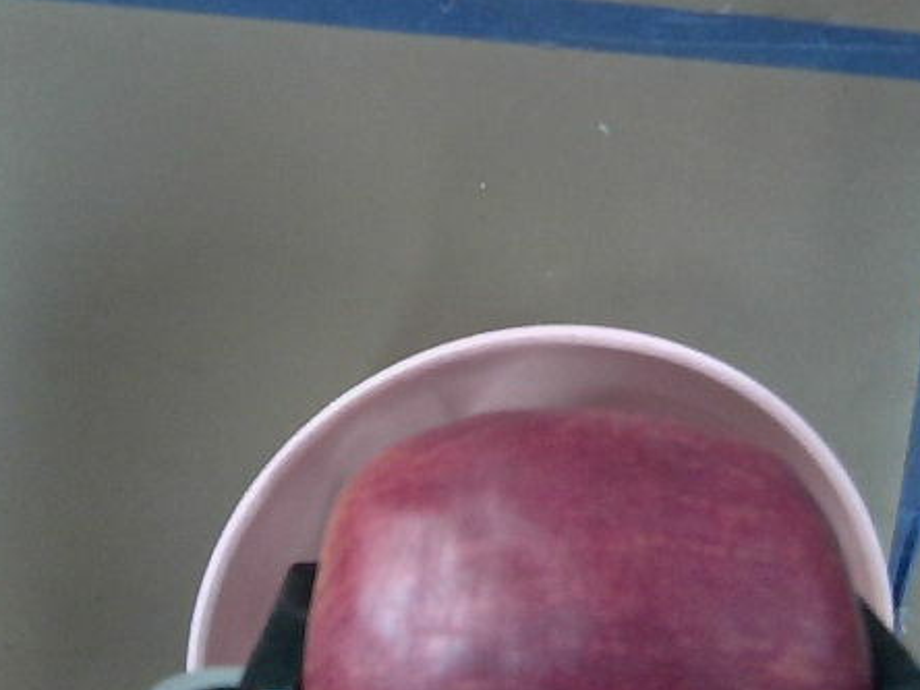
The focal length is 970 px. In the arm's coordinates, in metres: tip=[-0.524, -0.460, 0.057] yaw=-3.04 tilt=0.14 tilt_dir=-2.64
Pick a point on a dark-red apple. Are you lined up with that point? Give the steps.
Dark-red apple: pixel (585, 666)
Going straight down, the gripper lands at: (558, 612)
Gap right in the image ~ -0.005 m (as if seen from straight overhead; perspective puts the point's pixel right of the landing spot)
Gap up in the image ~ 0.016 m (as if seen from straight overhead; perspective puts the point's pixel below the landing spot)
Image right, in the arm's axes = (cos(yaw), sin(yaw)) = (cos(-3.04), sin(-3.04)) = (-0.995, -0.101)
Image up, in the arm's axes = (-sin(yaw), cos(yaw)) = (0.101, -0.995)
Move = gap right * image right + gap up * image up = -0.005 * (-0.995, -0.101) + 0.016 * (0.101, -0.995) = (0.007, -0.015) m
Goal = tip + move = (-0.524, -0.460) + (0.007, -0.015) = (-0.517, -0.475) m
Length of the move = sqrt(0.007**2 + (-0.015)**2) = 0.017 m
Lined up (within 0.02 m)? 0.017 < 0.02, so yes
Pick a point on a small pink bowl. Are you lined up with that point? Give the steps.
Small pink bowl: pixel (529, 365)
Going straight down, the gripper lands at: (558, 612)
Gap right in the image ~ 0.000 m
Gap up in the image ~ 0.037 m
Image right, in the arm's axes = (cos(yaw), sin(yaw)) = (cos(-3.04), sin(-3.04)) = (-0.995, -0.101)
Image up, in the arm's axes = (-sin(yaw), cos(yaw)) = (0.101, -0.995)
Move = gap right * image right + gap up * image up = 0.000 * (-0.995, -0.101) + 0.037 * (0.101, -0.995) = (0.004, -0.037) m
Goal = tip + move = (-0.524, -0.460) + (0.004, -0.037) = (-0.520, -0.497) m
Length of the move = sqrt(0.004**2 + (-0.037)**2) = 0.037 m
Lined up (within 0.02 m)? 0.037 >= 0.02, so no
